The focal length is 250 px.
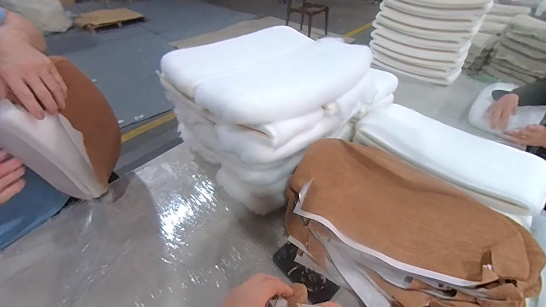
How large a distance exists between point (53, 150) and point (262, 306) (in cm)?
58.4

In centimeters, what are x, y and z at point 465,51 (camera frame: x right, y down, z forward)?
(90.2, -47.6, 118.5)

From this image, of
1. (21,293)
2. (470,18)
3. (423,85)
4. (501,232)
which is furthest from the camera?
(423,85)

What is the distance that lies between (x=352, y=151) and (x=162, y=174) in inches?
25.64

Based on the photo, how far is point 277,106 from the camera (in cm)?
55.0

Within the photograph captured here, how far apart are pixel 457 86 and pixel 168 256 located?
1.502 metres

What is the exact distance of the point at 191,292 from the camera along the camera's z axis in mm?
610

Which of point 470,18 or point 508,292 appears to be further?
point 470,18

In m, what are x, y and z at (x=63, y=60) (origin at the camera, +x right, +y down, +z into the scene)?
(-0.446, -0.198, 0.539)

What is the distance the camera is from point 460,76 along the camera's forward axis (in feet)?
4.480

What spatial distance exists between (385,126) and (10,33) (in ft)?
3.051

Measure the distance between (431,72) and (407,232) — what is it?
112.2 cm

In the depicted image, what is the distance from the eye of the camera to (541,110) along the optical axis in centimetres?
104.0

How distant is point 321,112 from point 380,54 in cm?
103.3

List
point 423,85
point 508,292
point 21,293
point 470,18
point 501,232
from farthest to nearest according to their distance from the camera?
point 423,85 → point 470,18 → point 21,293 → point 501,232 → point 508,292

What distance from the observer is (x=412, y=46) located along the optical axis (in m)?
1.321

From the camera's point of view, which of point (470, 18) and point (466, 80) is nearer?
point (470, 18)

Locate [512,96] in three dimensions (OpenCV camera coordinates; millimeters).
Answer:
(924, -220, 978)

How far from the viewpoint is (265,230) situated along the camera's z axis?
710mm

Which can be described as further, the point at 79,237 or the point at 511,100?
the point at 511,100

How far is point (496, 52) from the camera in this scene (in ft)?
6.074

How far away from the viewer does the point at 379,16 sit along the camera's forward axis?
4.385 ft

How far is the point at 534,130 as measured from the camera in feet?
2.926
